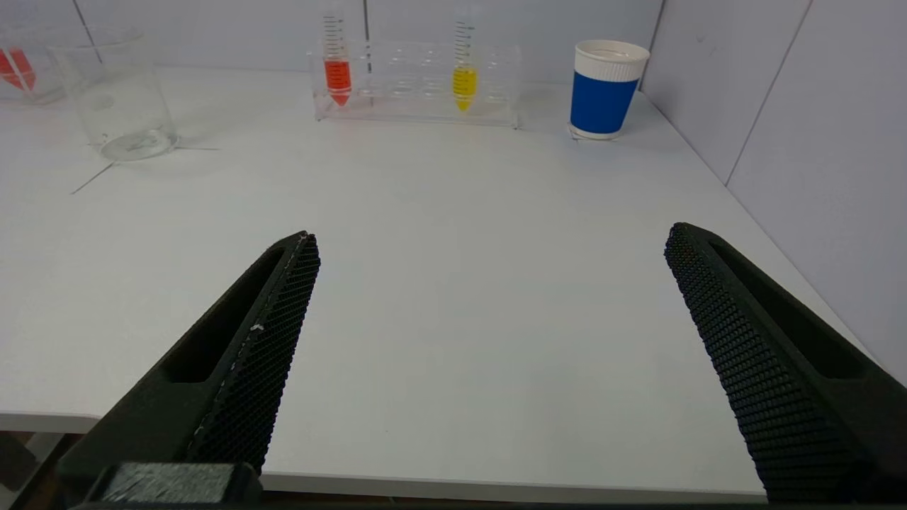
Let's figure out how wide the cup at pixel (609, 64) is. About 64 millimetres
